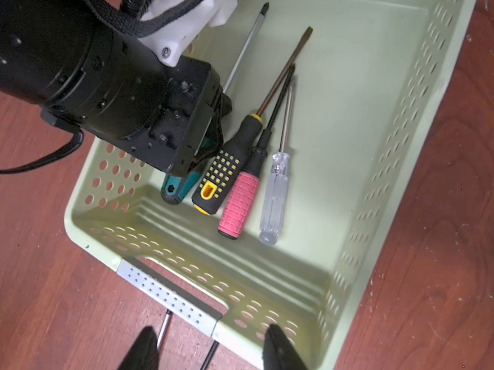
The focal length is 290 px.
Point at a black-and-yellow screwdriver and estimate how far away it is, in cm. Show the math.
Pixel: (228, 164)
Endpoints: (200, 211), (309, 26)
Apparent span = √((309 - 200)² + (211 - 26)²) = 215 px
Physical span ≈ 19.0 cm
Depth = focal length × physical span / apparent span = 290 × 19.0 / 215 = 25.6 cm
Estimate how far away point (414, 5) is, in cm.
24.1
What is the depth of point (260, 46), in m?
0.282
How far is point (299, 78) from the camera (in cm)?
26.5
